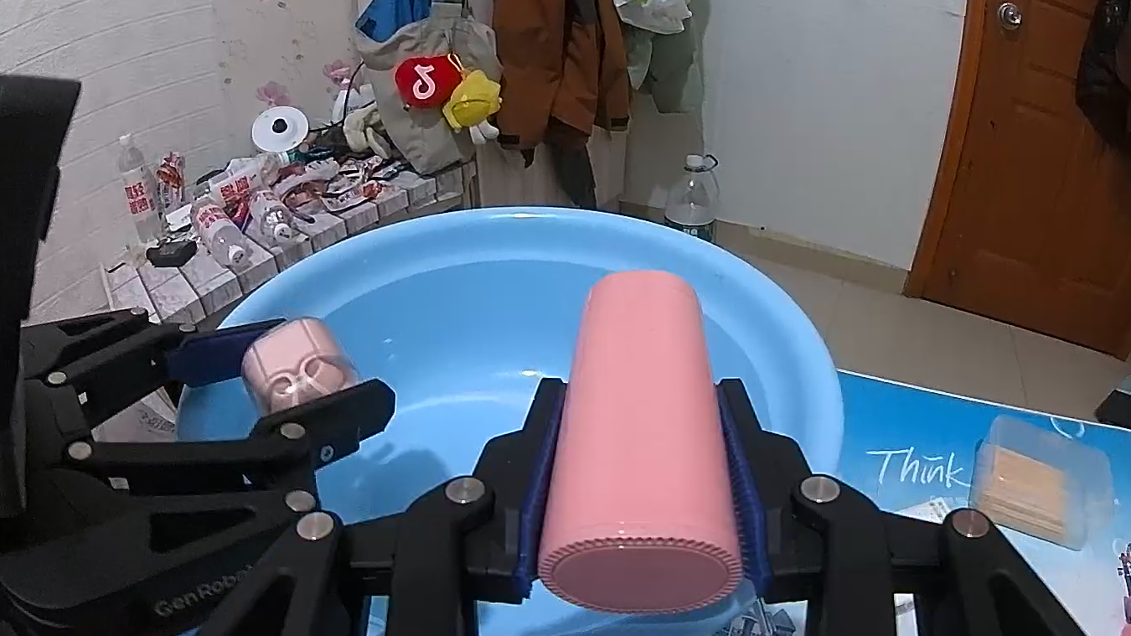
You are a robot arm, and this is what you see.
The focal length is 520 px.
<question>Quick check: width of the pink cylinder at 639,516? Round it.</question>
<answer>The width across the pink cylinder at 639,516 works out to 3 cm.</answer>
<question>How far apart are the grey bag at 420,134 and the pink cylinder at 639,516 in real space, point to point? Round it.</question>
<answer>The grey bag at 420,134 and the pink cylinder at 639,516 are 97 cm apart.</answer>
